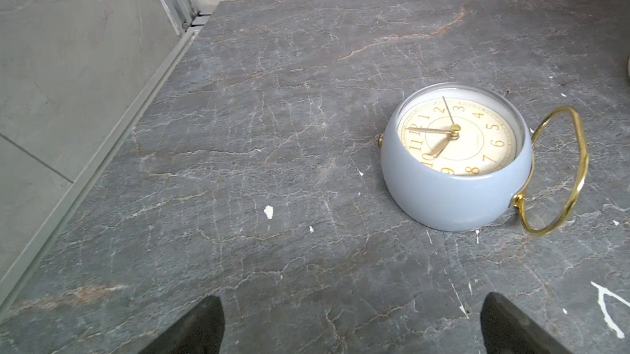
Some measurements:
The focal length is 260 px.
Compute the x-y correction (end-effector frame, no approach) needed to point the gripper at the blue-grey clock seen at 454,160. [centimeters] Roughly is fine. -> right 6, then up 2
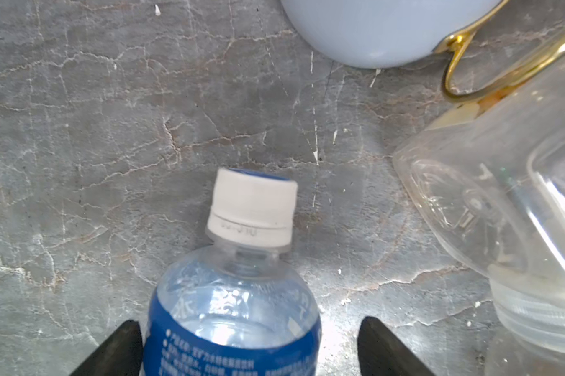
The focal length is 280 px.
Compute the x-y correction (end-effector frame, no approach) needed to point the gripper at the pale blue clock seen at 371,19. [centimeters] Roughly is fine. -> right 4, then up 9
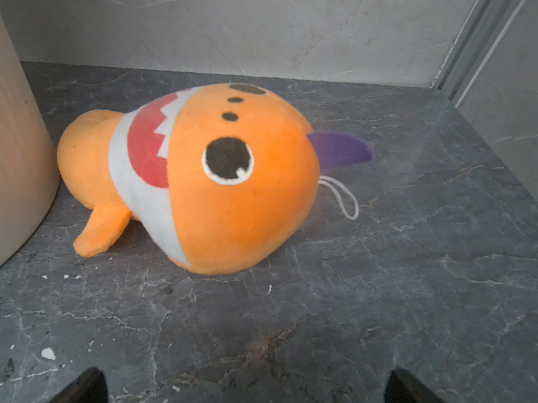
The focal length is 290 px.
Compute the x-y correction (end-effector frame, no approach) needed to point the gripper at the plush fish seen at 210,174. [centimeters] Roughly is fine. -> left 2, then up 4
